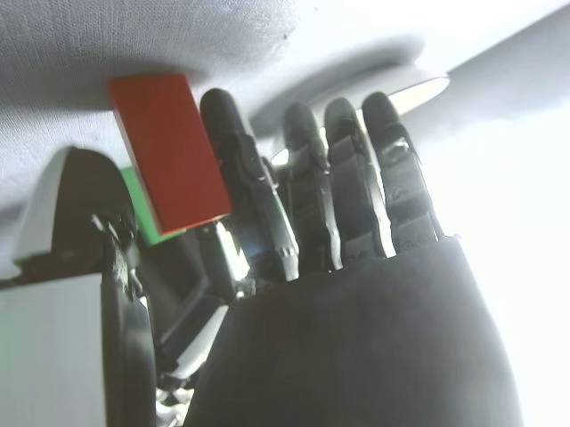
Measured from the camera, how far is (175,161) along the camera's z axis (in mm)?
105

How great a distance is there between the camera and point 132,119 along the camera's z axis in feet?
0.337

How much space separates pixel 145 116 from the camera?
105 millimetres

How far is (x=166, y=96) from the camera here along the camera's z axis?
10.8cm

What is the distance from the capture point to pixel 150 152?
0.337 feet

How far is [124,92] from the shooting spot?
10.4 centimetres
